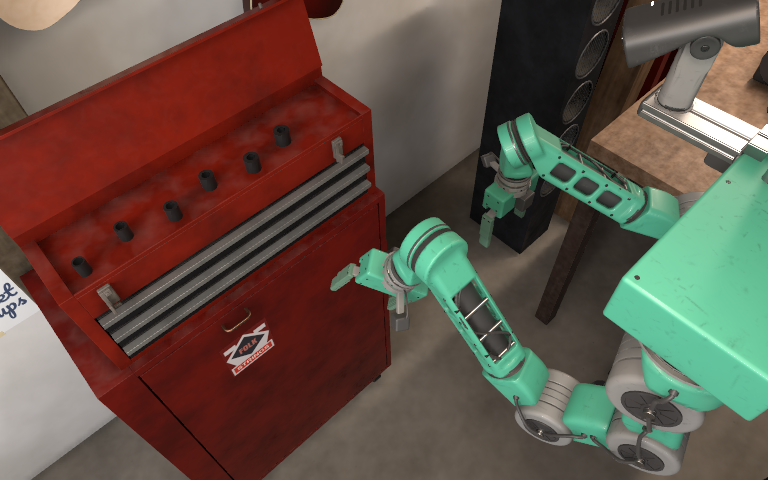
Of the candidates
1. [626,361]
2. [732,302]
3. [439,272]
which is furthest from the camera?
[439,272]

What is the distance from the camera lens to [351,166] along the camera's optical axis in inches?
47.81

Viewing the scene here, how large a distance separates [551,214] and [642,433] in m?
1.808

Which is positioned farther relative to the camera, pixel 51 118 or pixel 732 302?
pixel 51 118

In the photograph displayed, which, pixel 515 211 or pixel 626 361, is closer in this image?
pixel 626 361

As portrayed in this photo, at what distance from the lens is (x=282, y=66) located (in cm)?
113.4

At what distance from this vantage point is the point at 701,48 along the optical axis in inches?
26.53

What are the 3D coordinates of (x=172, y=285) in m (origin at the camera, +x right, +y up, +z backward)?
(-0.391, -0.084, -1.039)

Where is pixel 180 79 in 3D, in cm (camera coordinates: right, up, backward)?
(-36.6, 28.8, -100.9)

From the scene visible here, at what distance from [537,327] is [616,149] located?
38.71 inches

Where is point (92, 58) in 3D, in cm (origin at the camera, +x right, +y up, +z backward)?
(-66.5, 41.4, -128.1)

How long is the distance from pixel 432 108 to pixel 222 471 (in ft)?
5.265

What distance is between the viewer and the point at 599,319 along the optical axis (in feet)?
7.582

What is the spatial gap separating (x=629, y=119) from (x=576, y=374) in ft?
3.409

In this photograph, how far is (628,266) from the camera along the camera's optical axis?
2.464 metres

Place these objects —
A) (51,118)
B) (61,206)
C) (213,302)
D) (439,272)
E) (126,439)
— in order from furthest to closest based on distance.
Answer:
(126,439) → (213,302) → (61,206) → (51,118) → (439,272)

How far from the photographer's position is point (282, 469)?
6.521ft

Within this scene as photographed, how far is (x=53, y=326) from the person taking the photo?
1147mm

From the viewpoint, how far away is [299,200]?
1.156 meters

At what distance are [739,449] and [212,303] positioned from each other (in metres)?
1.910

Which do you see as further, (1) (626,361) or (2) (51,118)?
(2) (51,118)

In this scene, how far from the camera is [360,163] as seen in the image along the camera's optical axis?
1.231m

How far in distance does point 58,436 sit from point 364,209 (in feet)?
4.826
